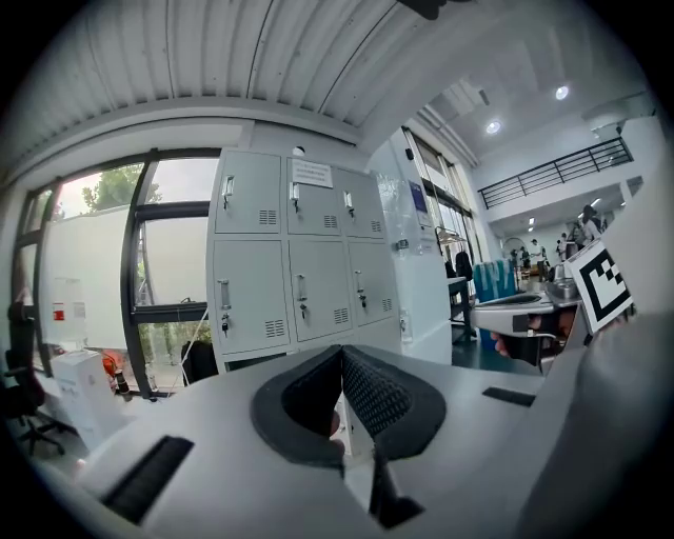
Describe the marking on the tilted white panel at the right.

It has a black square marker with a blocky black-and-white pattern.

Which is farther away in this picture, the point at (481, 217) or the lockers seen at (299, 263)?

point at (481, 217)

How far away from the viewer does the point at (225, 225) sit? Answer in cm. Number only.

52.0

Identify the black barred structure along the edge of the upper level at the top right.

A railing

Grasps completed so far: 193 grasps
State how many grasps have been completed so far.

193 grasps

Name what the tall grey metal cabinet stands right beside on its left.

A black-framed window

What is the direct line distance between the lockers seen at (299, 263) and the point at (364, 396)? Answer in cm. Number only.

59.6

